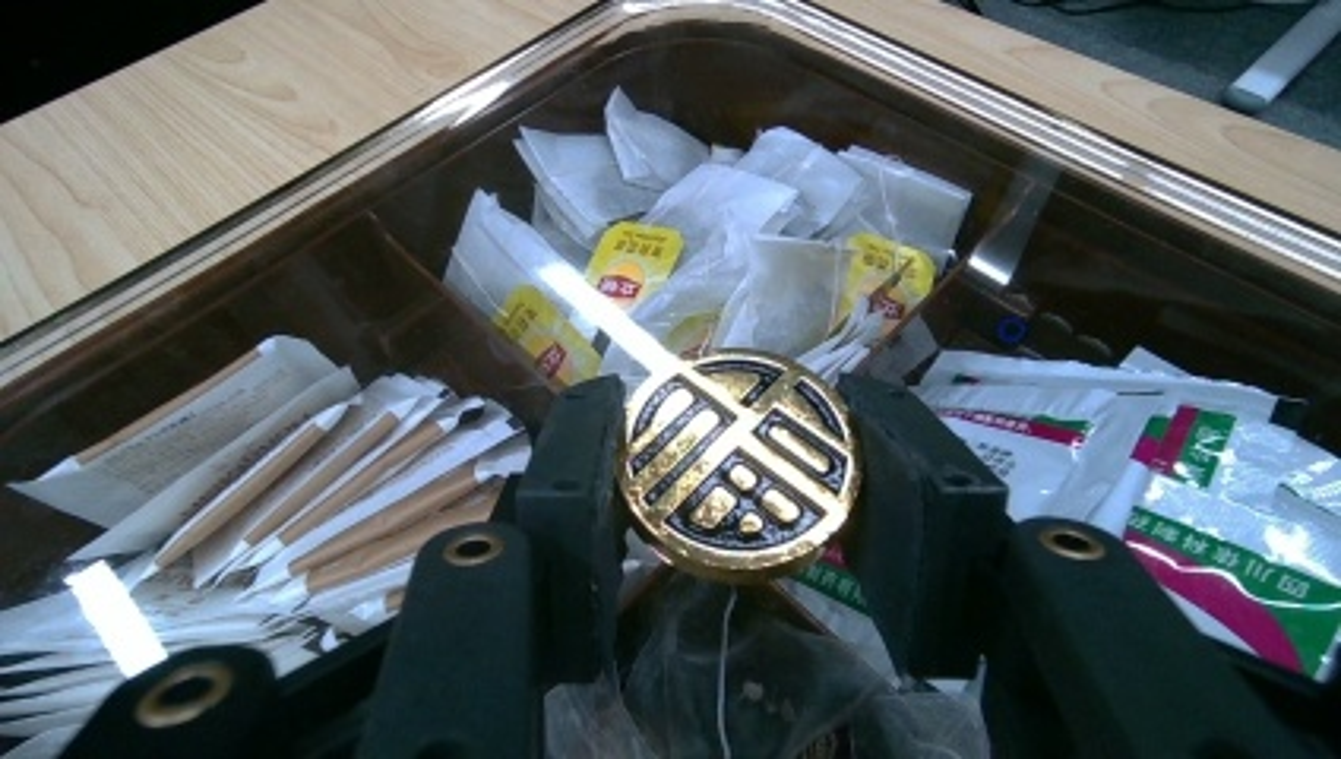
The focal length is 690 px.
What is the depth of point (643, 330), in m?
0.16
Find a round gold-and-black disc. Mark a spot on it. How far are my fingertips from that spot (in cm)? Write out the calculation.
Where the fingertips would meet: pixel (723, 419), depth: about 11.2 cm
Round gold-and-black disc: pixel (738, 479), depth: about 8.6 cm
Forward = object depth - fingertip depth = 8.6 - 11.2 = -2.6 cm
Right of the fingertips: about 0.0 cm
Down from the fingertips: about 0.6 cm
Straight-line distance = sqrt(forward^2 + right^2 + down^2) = sqrt((-2.6)^2 + 0.0^2 + 0.6^2) = 2.7 cm
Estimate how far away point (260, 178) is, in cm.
28.3
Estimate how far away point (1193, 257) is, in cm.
16.0
